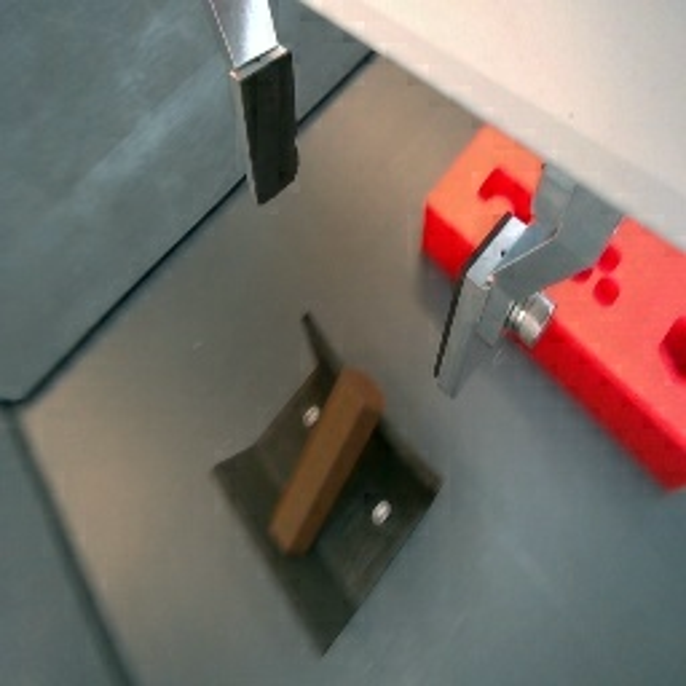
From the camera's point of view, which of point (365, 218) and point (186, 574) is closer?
point (186, 574)

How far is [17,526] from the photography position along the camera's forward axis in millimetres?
316

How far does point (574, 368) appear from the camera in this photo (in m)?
0.297

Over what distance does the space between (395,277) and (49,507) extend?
1.054 ft

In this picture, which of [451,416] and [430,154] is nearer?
[451,416]

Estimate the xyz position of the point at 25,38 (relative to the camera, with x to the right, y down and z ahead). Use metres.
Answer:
(-0.250, -0.184, 0.334)

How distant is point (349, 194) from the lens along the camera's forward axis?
1.304 ft

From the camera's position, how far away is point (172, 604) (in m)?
0.307

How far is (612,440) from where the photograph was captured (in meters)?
0.305

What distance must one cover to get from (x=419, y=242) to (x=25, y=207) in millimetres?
337

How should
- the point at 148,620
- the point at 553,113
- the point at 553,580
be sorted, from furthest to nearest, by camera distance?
the point at 148,620, the point at 553,580, the point at 553,113

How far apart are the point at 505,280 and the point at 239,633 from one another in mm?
279

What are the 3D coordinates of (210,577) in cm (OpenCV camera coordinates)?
(-9.3, 13.1, 31.0)

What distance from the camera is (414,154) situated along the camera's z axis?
0.403m

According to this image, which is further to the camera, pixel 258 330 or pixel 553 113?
pixel 258 330

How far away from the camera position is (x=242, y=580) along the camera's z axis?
30.7 centimetres

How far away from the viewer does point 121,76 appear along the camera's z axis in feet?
1.184

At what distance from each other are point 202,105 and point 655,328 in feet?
1.277

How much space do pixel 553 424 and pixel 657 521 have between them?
79 millimetres

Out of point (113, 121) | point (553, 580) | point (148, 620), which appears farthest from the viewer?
point (113, 121)

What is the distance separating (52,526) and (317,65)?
39.4cm

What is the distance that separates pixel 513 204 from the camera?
1.092 feet

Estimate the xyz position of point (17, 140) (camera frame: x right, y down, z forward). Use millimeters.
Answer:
(-262, -125, 341)
